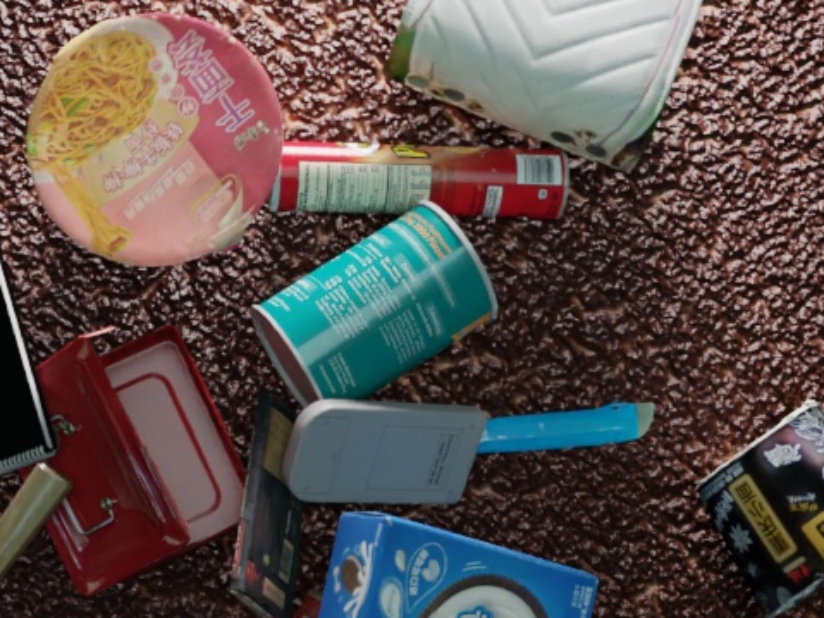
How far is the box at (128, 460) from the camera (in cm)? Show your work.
Edge pixels: (73, 338), (174, 556)
Physical size parallel to the image plane ≈ 16.8 cm
Size in the image = √((174 − 73)² + (556 − 338)²) = 240 px
Focal length ≈ 1580 px
Depth = focal length × physical size / size in the image = 1580 × 16.8 / 240 = 110.6 cm
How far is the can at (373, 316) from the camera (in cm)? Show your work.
Edge pixels: (277, 372), (475, 250)
Physical size parallel to the image plane ≈ 16.5 cm
Size in the image = √((475 − 277)² + (372 − 250)²) = 233 px
Depth = focal length × physical size / size in the image = 1580 × 16.5 / 233 = 111.9 cm
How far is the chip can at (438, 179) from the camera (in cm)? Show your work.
Edge pixels: (279, 175), (567, 185)
Physical size parallel to the image plane ≈ 21.0 cm
Size in the image = √((567 − 279)² + (185 − 175)²) = 288 px
Depth = focal length × physical size / size in the image = 1580 × 21.0 / 288 = 115.2 cm
